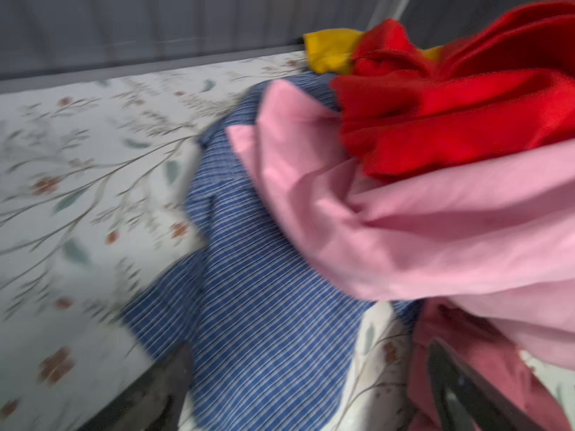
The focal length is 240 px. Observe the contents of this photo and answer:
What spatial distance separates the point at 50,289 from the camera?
183 mm

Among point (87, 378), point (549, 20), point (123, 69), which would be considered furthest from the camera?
point (123, 69)

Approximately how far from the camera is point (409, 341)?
22.0 cm

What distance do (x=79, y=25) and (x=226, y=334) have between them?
33.6 centimetres

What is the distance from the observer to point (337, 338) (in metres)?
0.194

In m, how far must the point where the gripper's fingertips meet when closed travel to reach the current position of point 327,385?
0.111

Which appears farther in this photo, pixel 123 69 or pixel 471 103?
pixel 123 69

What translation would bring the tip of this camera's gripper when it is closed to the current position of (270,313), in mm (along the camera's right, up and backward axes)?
(-20, -18, -90)

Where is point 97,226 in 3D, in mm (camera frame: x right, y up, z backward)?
(-151, -9, -209)

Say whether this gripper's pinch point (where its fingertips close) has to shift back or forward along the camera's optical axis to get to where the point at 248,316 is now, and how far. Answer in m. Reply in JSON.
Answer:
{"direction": "forward", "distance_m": 0.085}

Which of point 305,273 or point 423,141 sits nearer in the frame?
point 423,141

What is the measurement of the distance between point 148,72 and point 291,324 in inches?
12.47

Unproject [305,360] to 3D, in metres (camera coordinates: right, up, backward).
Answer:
(0.014, -0.102, -0.182)

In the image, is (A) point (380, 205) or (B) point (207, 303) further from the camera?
(B) point (207, 303)

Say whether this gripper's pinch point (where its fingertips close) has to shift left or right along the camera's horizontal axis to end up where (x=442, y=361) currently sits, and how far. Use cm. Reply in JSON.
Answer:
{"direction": "right", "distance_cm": 4.6}

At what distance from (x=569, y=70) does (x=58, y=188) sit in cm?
33.8

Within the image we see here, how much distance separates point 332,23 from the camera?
476 millimetres

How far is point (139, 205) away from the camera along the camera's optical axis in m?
0.226

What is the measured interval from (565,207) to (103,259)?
0.929ft

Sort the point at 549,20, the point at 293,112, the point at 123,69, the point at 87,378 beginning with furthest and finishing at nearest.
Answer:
the point at 123,69
the point at 293,112
the point at 87,378
the point at 549,20

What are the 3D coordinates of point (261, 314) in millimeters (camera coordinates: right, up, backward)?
(-19, -69, -182)

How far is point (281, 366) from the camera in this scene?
0.179m

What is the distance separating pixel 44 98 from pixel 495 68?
367mm

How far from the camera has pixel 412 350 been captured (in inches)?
8.51

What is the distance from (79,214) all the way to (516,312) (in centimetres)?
31.5

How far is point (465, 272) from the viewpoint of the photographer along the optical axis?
10.9cm

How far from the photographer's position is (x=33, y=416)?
153mm
